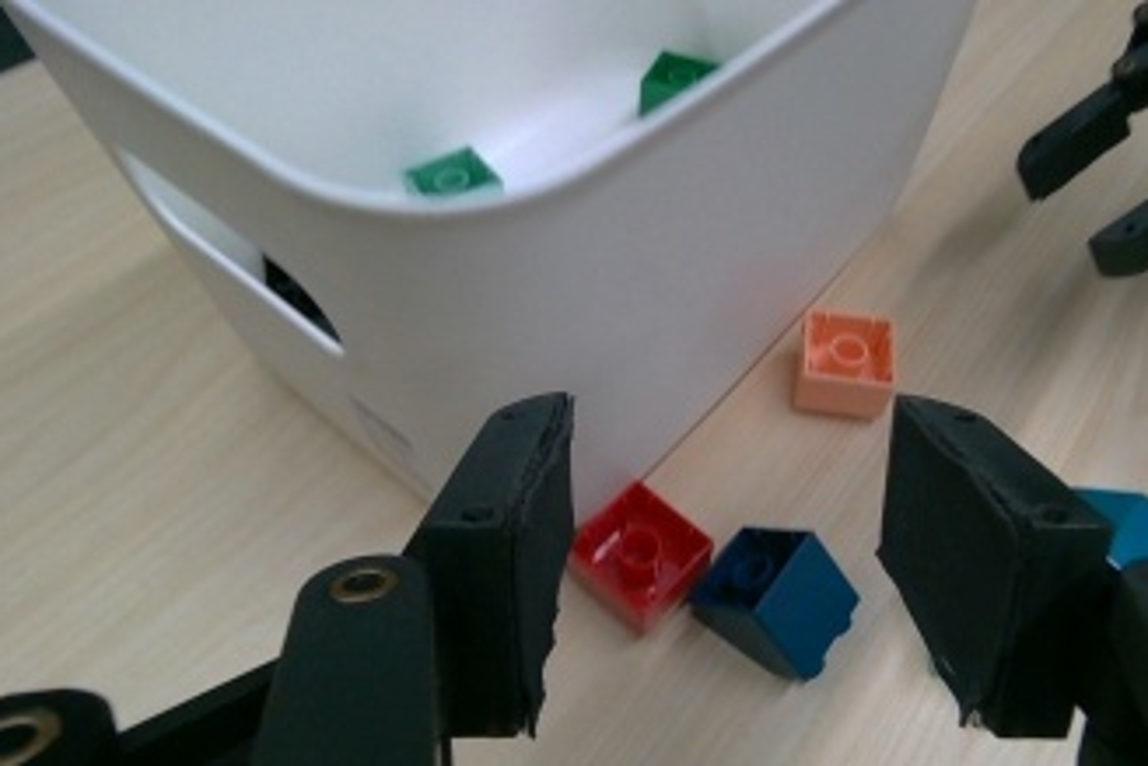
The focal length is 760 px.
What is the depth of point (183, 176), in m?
0.155
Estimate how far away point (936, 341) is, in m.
0.300
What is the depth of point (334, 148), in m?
0.286
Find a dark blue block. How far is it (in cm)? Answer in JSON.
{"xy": [775, 599], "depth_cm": 20.7}
